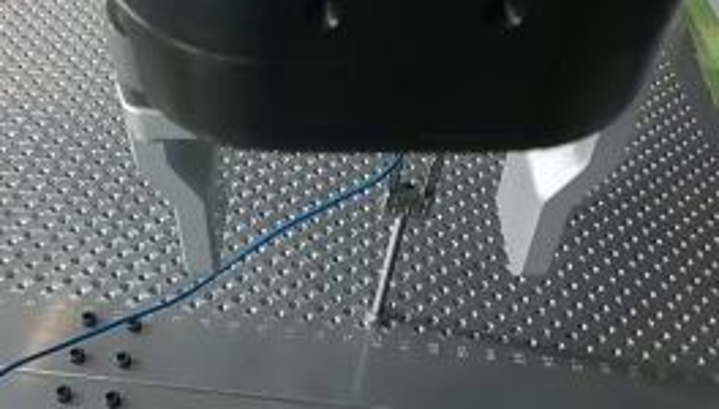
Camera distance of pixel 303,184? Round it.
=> roughly 69 cm
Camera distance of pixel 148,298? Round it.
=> roughly 57 cm
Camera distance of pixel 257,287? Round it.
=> roughly 59 cm
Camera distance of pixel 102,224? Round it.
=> roughly 62 cm
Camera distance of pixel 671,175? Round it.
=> roughly 76 cm
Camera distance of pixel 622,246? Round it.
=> roughly 68 cm
